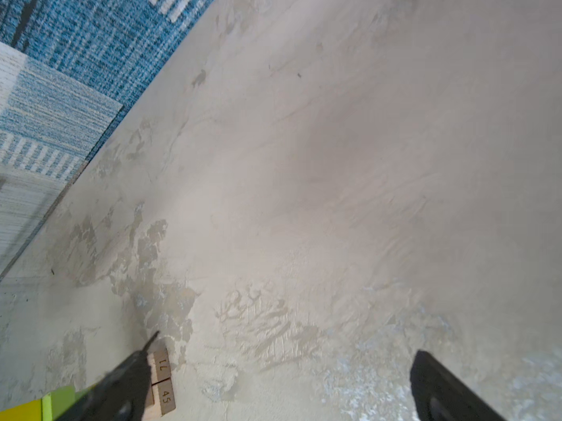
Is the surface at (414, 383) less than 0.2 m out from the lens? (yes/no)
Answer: yes
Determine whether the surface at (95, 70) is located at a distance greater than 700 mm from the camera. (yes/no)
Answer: no
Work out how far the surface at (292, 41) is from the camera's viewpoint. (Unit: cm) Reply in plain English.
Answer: From where the picture was taken, the surface at (292, 41) is about 23.2 cm away.
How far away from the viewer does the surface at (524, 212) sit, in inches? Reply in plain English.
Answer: Relative to the camera, the surface at (524, 212) sits at a depth of 5.2 in.
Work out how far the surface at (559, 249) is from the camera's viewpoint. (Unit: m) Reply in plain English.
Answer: In camera coordinates, the surface at (559, 249) has a depth of 0.124 m.
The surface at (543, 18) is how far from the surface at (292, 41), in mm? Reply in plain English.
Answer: Measured in 3D, the distance from the surface at (292, 41) to the surface at (543, 18) is 162 mm.
